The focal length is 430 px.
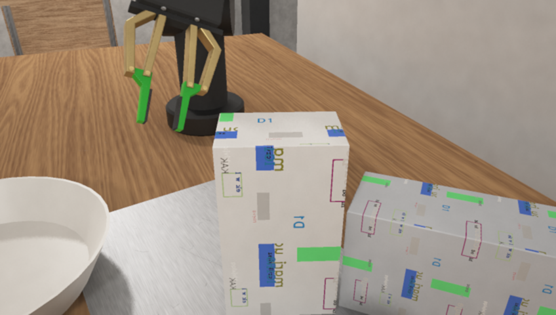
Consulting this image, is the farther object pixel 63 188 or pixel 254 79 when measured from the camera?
pixel 254 79

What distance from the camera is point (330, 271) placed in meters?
0.34

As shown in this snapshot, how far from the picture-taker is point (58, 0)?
1815 mm

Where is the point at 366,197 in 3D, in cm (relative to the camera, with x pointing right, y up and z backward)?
(7.1, -3.2, -34.6)

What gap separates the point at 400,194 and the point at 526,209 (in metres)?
0.09

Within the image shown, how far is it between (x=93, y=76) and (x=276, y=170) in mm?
800

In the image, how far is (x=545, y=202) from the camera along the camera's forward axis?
52.0 cm

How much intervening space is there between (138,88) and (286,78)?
31.2 cm

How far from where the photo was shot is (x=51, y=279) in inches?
15.72

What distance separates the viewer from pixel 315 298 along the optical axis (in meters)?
0.36

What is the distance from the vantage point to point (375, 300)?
358mm

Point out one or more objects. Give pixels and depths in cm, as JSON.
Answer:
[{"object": "box", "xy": [280, 210], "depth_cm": 31.5}]

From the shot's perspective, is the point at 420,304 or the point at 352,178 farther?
the point at 352,178

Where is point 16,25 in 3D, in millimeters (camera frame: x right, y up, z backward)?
(-1075, 541, -1779)

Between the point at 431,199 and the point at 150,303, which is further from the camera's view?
the point at 150,303

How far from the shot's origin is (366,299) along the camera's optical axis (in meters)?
0.36

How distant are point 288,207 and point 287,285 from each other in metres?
0.08

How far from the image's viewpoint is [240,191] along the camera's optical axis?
1.005 feet
